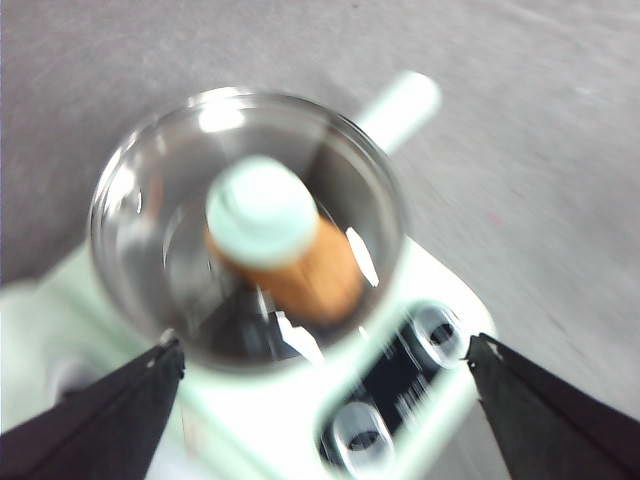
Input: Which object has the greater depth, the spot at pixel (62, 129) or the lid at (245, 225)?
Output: That would be the spot at pixel (62, 129).
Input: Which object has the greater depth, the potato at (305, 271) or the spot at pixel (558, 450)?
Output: That would be the potato at (305, 271).
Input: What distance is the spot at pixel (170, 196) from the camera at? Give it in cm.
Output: About 24.4 centimetres from the camera.
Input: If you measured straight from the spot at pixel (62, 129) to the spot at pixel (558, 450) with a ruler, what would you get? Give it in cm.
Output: 41.1 centimetres or so.
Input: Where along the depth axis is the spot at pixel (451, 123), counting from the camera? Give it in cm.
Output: Somewhere near 44.1 centimetres.
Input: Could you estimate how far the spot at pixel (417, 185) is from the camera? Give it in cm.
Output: Roughly 41.5 centimetres.
